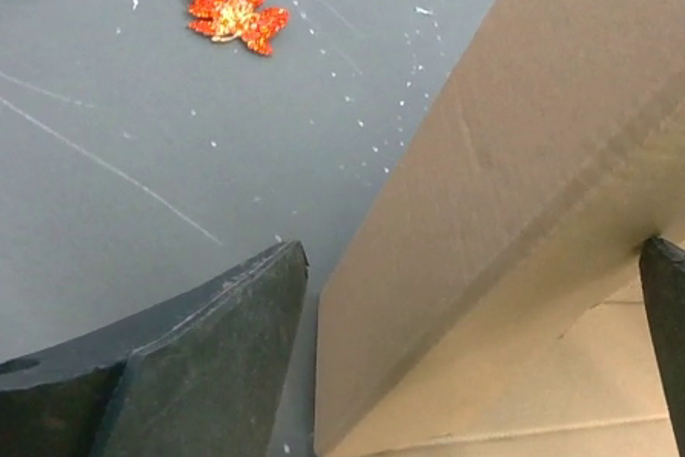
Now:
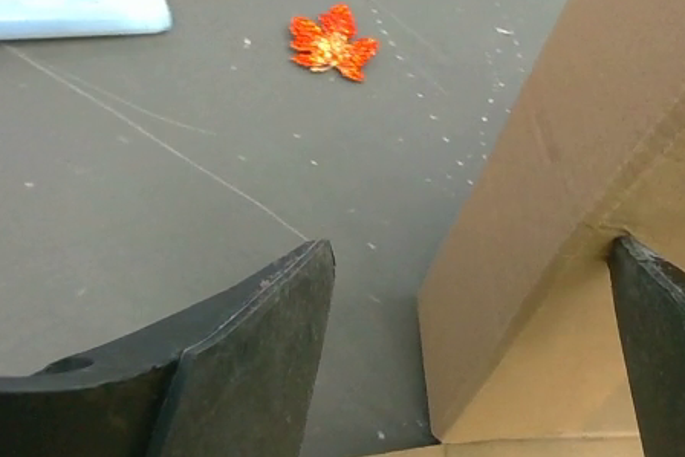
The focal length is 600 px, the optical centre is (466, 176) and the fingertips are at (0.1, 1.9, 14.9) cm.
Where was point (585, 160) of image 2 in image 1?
[522, 169]
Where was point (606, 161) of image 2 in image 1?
[547, 173]
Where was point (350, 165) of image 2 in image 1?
[255, 148]
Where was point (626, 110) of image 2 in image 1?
[573, 119]
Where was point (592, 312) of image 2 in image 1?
[512, 331]
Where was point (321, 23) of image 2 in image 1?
out of view
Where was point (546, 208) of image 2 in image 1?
[474, 218]
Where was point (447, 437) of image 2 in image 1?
[331, 456]
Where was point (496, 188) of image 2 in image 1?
[414, 188]
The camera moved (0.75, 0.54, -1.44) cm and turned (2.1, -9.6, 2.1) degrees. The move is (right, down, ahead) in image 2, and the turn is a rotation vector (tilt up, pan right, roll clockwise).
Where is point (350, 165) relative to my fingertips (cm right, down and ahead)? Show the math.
In image 1: (255, 148)
Lens distortion: small, but the point shifts too little to triangulate reliably
Depth by eye ≈ 28.1 cm
Right of the camera = (x − centre x) × depth / focal length = (350 − 466) × 28.1 / 600 = -5.4 cm
Down from the camera = (y − centre y) × depth / focal length = (165 − 176) × 28.1 / 600 = -0.5 cm
From the fingertips = (right, down, depth) − fingertips = (-5.4, -0.5, 28.1) − (0.1, 1.9, 14.9) = (-5.5, -2.4, 13.2) cm
Would the fingertips close on that exact spot? no
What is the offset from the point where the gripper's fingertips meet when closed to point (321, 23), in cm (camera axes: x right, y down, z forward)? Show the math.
In image 1: out of view, so can't triangulate
Depth by eye ≈ 31.6 cm
Right of the camera = (x − centre x) × depth / focal length = (321 − 466) × 31.6 / 600 = -7.6 cm
Down from the camera = (y − centre y) × depth / focal length = (23 − 176) × 31.6 / 600 = -8.1 cm
From the fingertips = (right, down, depth) − fingertips = (-7.6, -8.1, 31.6) − (0.1, 1.9, 14.9) = (-7.7, -10.0, 16.7) cm
Would the fingertips close on that exact spot? no
